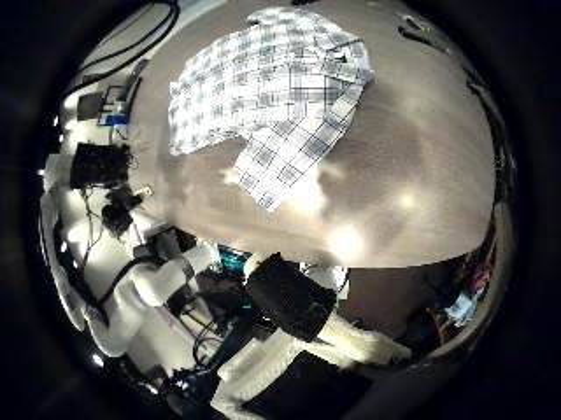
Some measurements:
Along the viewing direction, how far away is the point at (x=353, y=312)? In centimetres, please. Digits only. 109.9
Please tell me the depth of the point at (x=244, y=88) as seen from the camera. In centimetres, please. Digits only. 21.8
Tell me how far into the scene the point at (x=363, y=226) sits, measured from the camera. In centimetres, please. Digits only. 21.9
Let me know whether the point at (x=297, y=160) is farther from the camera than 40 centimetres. No
